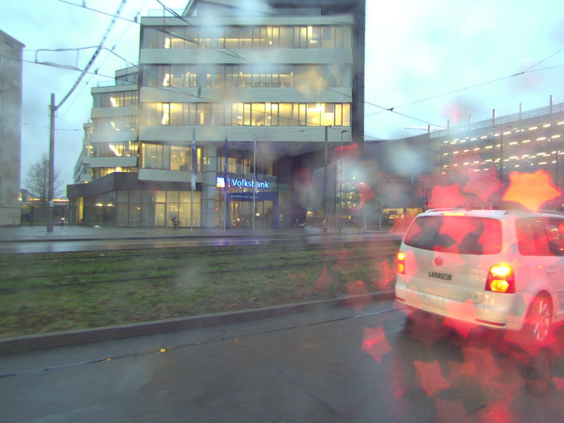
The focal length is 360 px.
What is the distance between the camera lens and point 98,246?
508 inches

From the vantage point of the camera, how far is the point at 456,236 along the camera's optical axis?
4.55 metres

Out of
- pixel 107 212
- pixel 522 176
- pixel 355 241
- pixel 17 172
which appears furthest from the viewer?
pixel 522 176

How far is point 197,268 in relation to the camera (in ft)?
28.2

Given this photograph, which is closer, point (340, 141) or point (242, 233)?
point (242, 233)

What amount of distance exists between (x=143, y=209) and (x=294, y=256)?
3042cm

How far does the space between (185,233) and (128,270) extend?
12.4 meters

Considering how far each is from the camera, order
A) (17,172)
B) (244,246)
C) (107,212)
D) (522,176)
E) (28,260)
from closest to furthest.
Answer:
(28,260) < (244,246) < (17,172) < (107,212) < (522,176)

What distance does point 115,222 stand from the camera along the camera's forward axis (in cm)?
3665

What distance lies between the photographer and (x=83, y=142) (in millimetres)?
74145

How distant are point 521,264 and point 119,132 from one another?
56.9 m

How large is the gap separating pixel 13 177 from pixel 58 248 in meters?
24.2

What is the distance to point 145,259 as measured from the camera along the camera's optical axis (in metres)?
10.2

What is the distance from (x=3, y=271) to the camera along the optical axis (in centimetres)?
782

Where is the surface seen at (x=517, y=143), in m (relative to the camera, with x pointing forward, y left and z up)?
(75.84, -49.24, 13.68)

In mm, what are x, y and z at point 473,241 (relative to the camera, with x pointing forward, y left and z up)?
(4376, -2315, -347)

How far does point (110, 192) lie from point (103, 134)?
19331 mm

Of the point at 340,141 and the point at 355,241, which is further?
the point at 340,141

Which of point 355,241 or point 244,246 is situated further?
point 355,241

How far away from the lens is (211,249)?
14.0 metres

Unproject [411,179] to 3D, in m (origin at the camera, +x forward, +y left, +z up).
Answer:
(41.26, -14.82, 3.51)

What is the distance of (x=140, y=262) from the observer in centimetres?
962

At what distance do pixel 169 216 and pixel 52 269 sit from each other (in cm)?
2609
